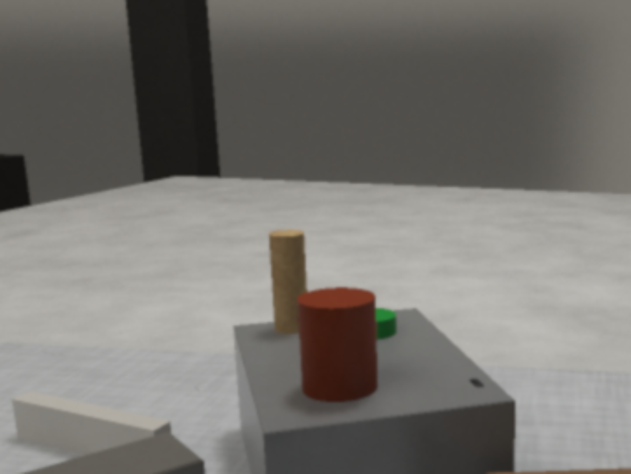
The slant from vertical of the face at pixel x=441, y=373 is 90°.
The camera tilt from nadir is 79°.
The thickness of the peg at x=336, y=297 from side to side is 31 millimetres.
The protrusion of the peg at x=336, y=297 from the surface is 38 millimetres.
